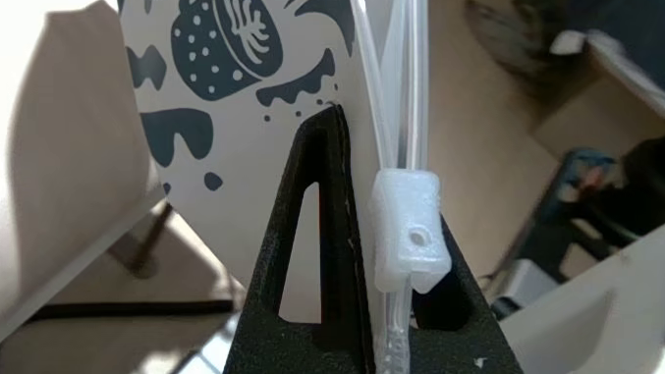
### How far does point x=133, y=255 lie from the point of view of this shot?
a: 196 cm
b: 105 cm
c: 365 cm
b

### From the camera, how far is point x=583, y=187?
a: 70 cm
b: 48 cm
a

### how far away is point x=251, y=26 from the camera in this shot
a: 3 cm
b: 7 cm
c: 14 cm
c

